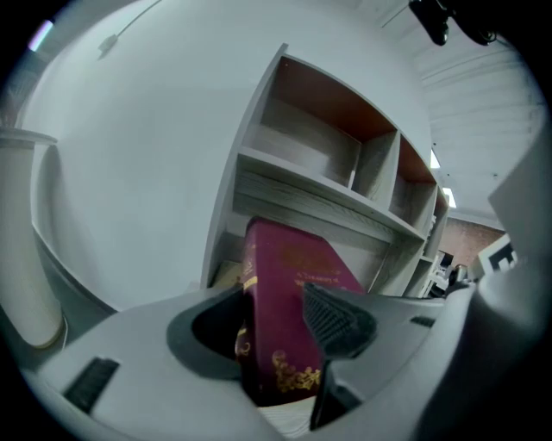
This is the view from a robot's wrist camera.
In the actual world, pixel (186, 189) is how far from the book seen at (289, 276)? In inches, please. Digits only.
11.8
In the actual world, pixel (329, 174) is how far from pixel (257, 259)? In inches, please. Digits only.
12.1
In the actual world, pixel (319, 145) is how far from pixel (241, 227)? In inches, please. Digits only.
11.5
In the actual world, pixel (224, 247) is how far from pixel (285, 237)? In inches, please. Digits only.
8.1
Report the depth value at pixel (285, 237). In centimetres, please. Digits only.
15.8
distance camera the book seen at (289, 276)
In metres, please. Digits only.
0.119
